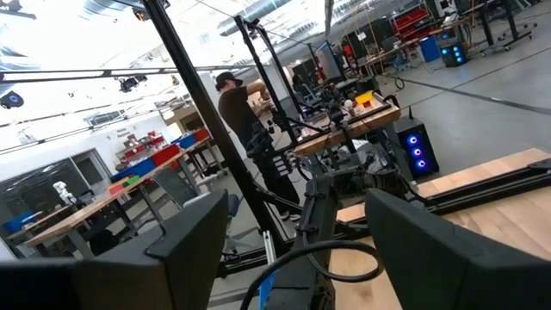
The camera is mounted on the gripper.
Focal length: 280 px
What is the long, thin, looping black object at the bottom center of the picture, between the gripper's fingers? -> A black cable
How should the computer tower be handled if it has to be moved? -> Unplug it first, then carry it upright
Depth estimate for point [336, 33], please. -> 5.28 meters
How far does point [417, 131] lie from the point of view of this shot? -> 2.40 meters
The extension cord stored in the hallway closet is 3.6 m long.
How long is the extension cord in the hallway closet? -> The extension cord in the hallway closet is 3.6 m long.
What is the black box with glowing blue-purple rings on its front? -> A desktop computer tower
